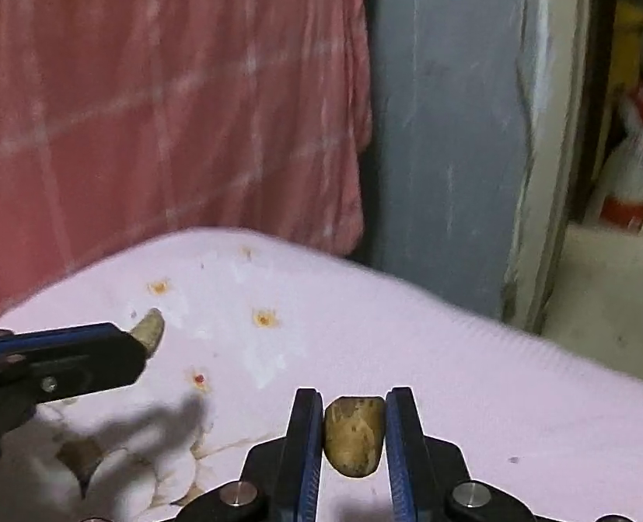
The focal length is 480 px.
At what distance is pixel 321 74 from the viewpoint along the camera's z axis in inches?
19.11

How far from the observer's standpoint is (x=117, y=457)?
177mm

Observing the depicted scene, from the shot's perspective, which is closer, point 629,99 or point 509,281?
point 509,281

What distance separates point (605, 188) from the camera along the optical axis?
1280 millimetres

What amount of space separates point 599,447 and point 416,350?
100mm

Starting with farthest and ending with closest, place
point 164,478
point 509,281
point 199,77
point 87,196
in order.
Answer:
point 509,281 > point 199,77 > point 87,196 > point 164,478

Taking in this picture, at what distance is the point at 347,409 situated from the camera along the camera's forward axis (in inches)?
4.46

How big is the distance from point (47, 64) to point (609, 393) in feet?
1.239

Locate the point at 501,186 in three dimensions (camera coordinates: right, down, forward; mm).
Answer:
(235, -99, 594)

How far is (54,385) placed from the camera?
12.8 centimetres

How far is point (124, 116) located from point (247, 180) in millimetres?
154

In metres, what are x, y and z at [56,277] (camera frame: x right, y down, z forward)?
(-0.198, 0.011, 0.318)

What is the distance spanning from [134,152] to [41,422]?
0.735 feet

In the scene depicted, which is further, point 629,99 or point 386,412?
point 629,99

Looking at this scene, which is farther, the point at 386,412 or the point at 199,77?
the point at 199,77

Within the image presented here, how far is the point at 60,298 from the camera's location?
27.3 centimetres

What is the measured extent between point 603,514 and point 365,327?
0.481 ft

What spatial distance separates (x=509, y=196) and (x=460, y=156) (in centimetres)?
8.5

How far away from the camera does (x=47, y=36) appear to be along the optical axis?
0.819ft

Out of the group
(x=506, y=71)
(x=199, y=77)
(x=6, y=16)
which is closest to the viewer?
(x=6, y=16)

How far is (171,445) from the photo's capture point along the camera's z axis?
0.607 ft

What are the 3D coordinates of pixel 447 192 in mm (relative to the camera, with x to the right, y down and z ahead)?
(174, -96, 644)

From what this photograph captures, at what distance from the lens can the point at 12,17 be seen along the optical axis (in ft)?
0.732
